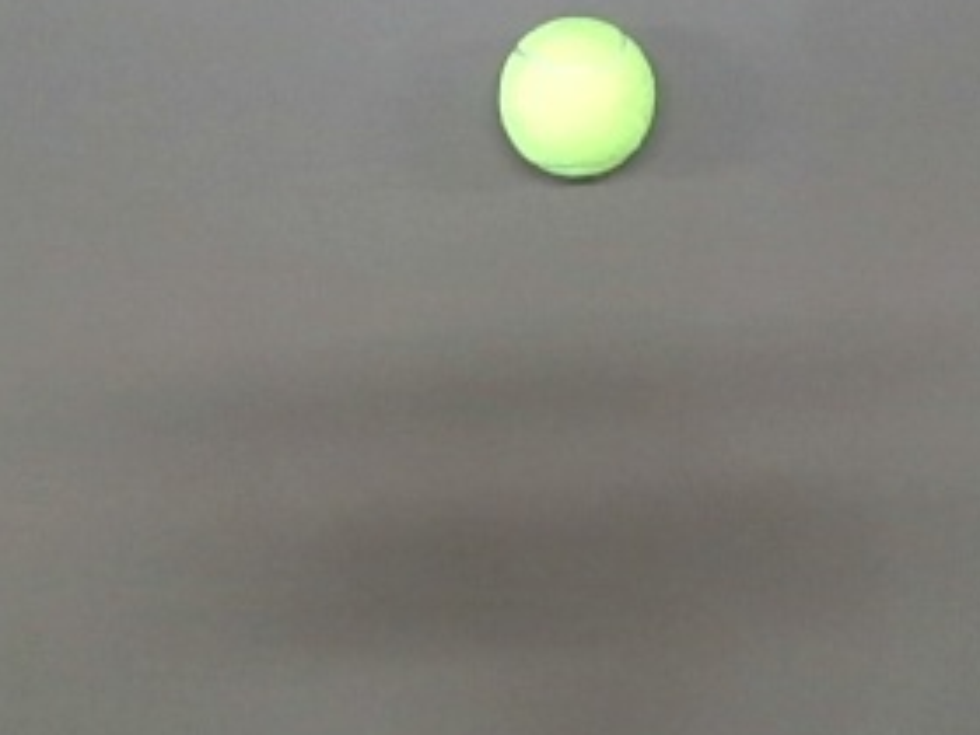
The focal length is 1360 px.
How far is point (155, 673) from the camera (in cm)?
63.5
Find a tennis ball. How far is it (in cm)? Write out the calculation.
Pixel: (579, 96)
Endpoints: (577, 19), (577, 180)
Size in the image = 180 - 19 = 161 px
Actual size: about 6.7 cm
Depth = focal length * actual size / size in the image = 1360 * 6.7 / 161 = 56.6 cm
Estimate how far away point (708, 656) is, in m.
0.624
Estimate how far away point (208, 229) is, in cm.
60.4
